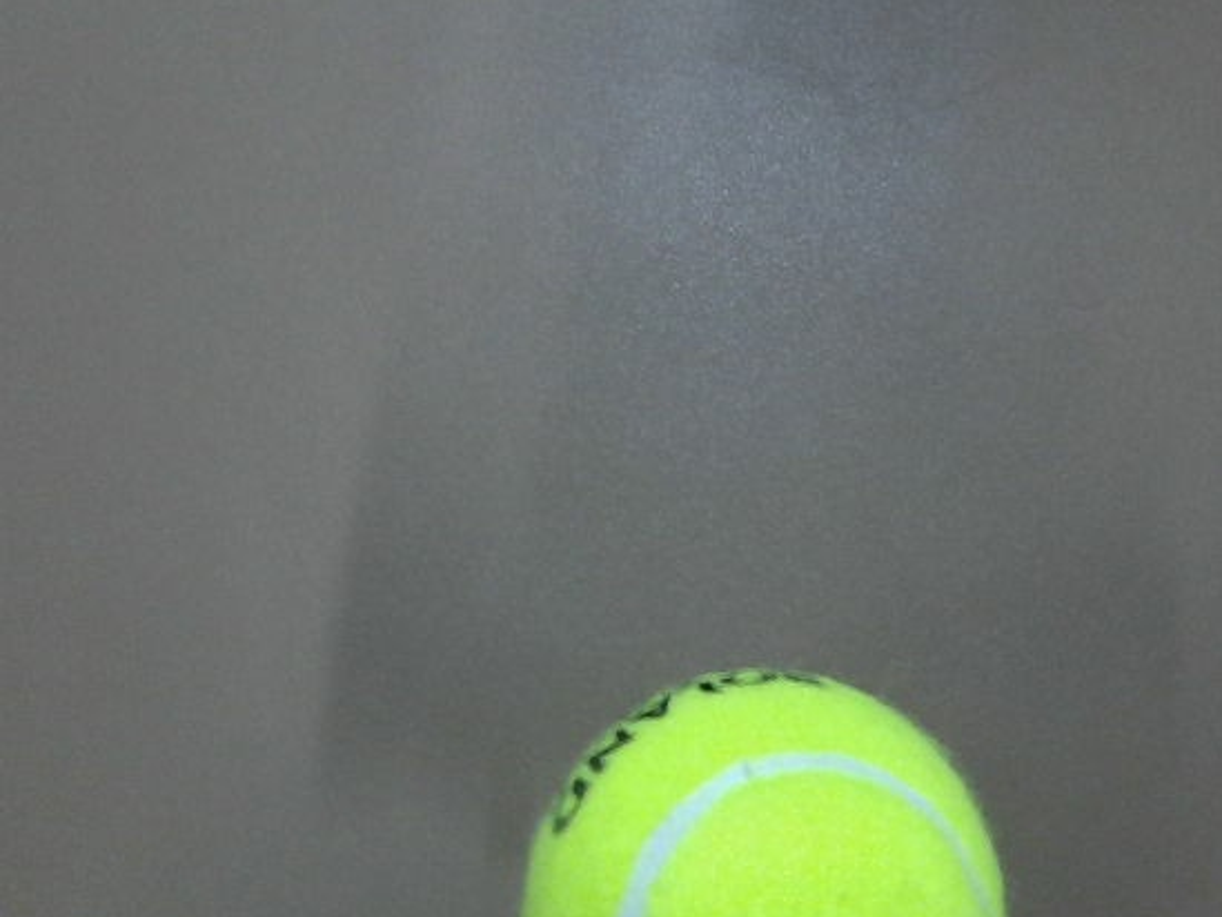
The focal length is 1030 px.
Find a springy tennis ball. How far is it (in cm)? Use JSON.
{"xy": [764, 802], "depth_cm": 13.7}
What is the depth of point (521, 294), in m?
0.207
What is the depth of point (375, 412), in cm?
20.0
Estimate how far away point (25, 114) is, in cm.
20.8
